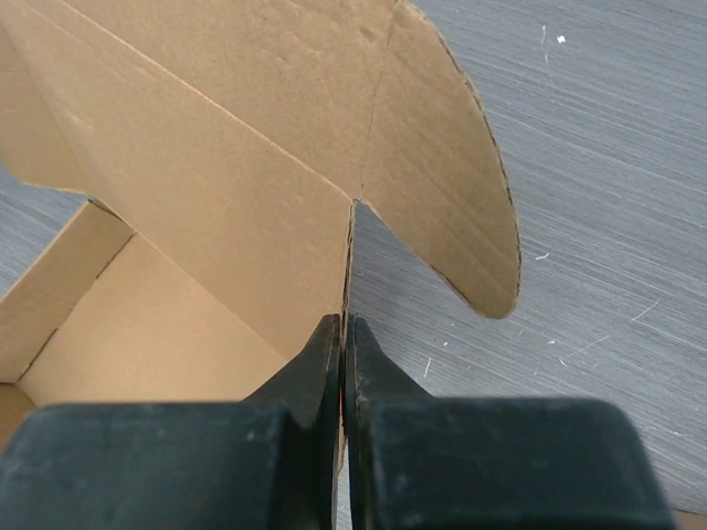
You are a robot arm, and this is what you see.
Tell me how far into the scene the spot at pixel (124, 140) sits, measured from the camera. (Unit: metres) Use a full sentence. The distance between the lens and the spot at pixel (124, 140) is 0.215 metres.
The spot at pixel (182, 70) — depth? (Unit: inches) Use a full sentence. Looking through the camera, the spot at pixel (182, 70) is about 5.7 inches away.
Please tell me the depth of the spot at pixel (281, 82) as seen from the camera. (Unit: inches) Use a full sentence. Looking through the camera, the spot at pixel (281, 82) is about 4.6 inches away.
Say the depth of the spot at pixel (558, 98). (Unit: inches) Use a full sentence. The distance between the lens and the spot at pixel (558, 98) is 15.5 inches.
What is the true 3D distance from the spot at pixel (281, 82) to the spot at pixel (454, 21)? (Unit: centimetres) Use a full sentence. As the crow flies, the spot at pixel (281, 82) to the spot at pixel (454, 21) is 37.4 centimetres.
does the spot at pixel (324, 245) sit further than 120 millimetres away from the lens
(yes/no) yes
